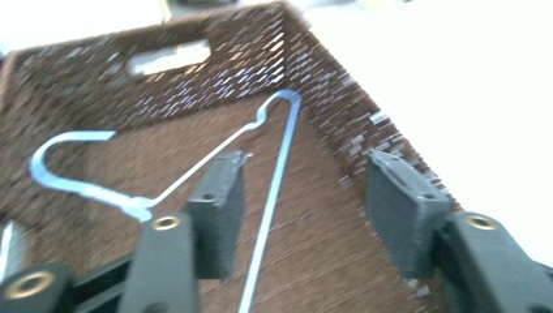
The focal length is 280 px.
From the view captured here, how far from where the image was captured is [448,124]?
0.350 meters

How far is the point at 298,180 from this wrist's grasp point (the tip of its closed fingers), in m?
0.187

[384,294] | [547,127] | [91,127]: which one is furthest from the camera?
[547,127]

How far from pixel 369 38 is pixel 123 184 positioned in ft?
1.368

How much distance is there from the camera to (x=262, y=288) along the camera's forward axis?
239 millimetres

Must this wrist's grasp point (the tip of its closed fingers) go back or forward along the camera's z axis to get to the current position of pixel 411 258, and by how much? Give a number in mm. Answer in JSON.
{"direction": "back", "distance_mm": 39}

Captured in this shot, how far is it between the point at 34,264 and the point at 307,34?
289mm

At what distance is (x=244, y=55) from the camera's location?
327 millimetres

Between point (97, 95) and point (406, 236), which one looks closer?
point (406, 236)

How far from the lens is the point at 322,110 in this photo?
0.982 feet

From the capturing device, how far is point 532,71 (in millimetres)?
408

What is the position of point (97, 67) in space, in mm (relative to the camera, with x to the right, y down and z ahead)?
(-177, -88, 277)

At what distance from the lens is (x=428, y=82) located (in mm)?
395

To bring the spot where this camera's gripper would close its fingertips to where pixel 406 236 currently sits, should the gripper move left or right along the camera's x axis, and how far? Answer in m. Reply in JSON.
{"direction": "right", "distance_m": 0.025}

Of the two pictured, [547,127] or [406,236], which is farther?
[547,127]

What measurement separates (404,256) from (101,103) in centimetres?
33.3

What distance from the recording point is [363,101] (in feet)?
0.737

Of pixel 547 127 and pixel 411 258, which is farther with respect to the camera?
pixel 547 127

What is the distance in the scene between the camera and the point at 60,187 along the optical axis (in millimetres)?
250

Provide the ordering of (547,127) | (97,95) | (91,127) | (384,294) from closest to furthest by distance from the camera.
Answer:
(384,294)
(97,95)
(91,127)
(547,127)

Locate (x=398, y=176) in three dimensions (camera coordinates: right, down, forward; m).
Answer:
(0.036, 0.006, 0.083)

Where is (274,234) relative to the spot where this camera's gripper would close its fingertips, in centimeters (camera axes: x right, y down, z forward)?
(-1.2, 6.6, 15.4)

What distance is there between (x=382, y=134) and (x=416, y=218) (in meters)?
0.154

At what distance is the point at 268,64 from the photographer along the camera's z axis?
1.146 feet

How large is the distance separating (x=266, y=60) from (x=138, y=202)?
0.707 ft

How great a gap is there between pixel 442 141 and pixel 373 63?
0.158 m

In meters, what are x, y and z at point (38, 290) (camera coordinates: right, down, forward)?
(-0.044, 0.024, 0.051)
